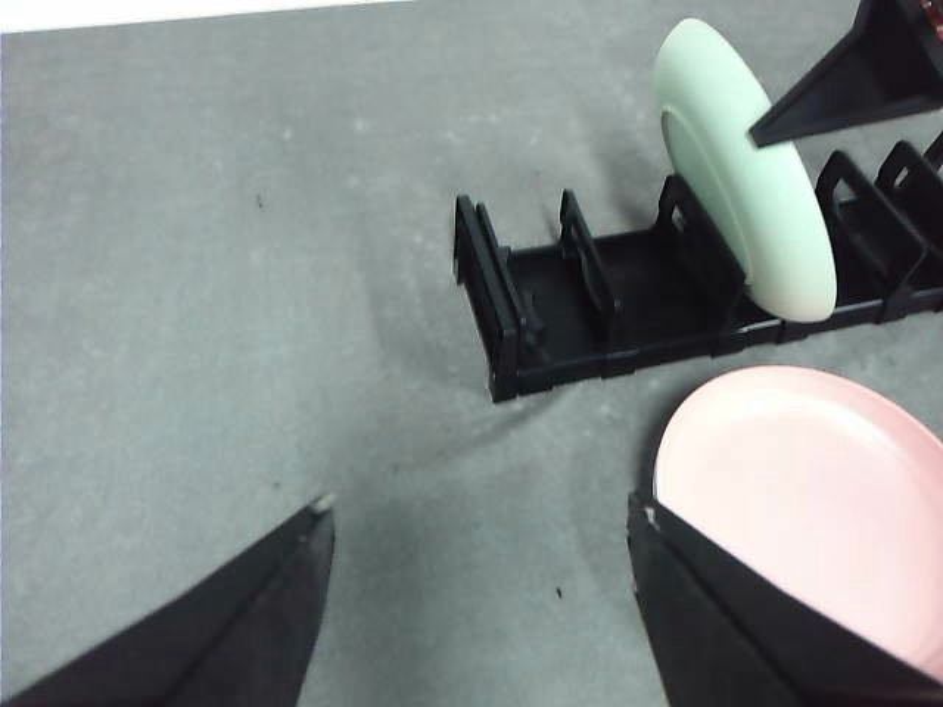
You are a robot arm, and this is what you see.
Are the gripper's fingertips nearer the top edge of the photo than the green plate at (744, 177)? No
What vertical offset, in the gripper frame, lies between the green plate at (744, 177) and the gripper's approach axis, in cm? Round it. Up: 4 centimeters
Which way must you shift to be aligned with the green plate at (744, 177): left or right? Right
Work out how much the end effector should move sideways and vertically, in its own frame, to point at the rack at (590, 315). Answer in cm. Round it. Right: 8 centimeters, down: 7 centimeters
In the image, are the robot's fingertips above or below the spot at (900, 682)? Above
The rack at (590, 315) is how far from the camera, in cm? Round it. 48 centimeters
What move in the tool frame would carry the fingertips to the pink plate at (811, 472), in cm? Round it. Right: 21 centimeters, down: 15 centimeters, forward: 27 centimeters
